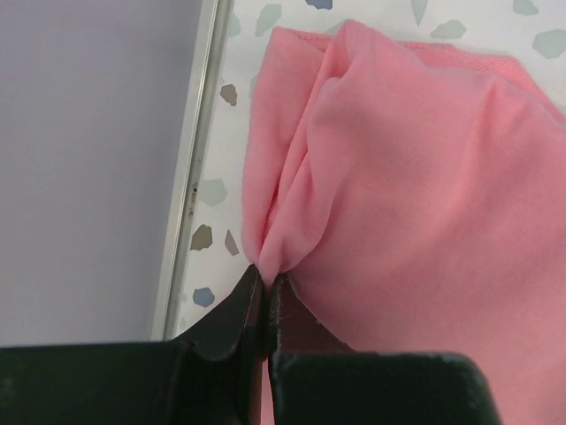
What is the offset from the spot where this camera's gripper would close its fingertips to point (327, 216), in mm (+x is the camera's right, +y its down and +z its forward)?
(23, -24, -14)

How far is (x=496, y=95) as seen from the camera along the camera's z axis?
0.372ft

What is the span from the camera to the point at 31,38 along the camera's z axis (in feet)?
0.451

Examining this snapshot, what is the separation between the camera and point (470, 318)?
0.409ft

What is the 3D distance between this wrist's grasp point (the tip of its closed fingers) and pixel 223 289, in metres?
0.054

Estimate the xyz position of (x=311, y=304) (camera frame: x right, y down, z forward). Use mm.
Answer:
(9, 36, 141)

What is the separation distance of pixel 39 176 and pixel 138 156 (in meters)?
0.053

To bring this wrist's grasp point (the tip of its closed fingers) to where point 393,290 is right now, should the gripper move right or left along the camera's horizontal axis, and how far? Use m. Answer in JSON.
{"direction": "right", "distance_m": 0.049}

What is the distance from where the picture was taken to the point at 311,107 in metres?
0.131

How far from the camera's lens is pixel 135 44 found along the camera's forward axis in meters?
0.177

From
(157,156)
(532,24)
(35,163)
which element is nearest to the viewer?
(532,24)

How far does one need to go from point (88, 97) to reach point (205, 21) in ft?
0.227

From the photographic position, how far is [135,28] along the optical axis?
0.571ft

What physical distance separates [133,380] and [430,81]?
124 millimetres

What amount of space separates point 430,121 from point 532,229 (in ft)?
0.164

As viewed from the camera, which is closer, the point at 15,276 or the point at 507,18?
the point at 507,18

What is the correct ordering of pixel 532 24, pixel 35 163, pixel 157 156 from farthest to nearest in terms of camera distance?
pixel 157 156, pixel 35 163, pixel 532 24

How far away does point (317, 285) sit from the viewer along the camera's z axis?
14.0 centimetres

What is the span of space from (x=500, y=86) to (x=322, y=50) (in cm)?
6.5

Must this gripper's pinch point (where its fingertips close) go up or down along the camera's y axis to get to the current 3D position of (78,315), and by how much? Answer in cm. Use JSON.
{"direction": "down", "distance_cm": 3.6}

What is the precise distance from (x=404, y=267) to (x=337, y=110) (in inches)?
2.52

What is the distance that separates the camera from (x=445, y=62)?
0.122 m

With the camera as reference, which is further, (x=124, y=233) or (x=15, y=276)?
(x=124, y=233)

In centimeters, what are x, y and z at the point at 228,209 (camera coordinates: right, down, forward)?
(-3.1, -0.3, 18.0)

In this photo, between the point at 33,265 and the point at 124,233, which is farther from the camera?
the point at 124,233

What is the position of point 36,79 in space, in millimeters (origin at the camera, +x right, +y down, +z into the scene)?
(-107, -57, 144)

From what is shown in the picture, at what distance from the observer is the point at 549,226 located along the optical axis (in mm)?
112
